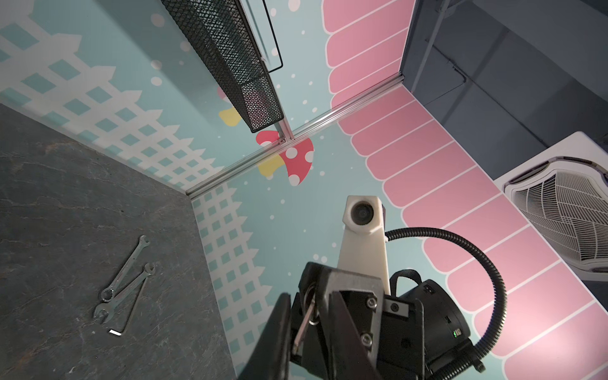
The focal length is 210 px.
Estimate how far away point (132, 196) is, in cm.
52.1
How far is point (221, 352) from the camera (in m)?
0.558
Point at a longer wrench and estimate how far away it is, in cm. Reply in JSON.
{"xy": [106, 294], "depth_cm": 36.2}
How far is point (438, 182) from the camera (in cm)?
71.4
